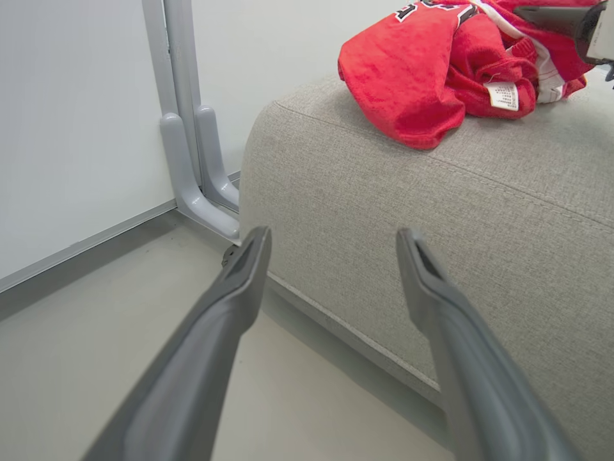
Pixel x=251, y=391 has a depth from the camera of forty-one centimetres.
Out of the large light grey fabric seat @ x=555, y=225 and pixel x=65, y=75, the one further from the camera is pixel x=65, y=75.
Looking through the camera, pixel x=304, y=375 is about forty-three centimetres away.
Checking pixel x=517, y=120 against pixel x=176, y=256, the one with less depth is pixel x=517, y=120.
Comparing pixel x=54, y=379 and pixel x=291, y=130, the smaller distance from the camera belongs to pixel x=291, y=130.
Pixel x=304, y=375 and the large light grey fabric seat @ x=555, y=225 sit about thirty-five centimetres from each other.
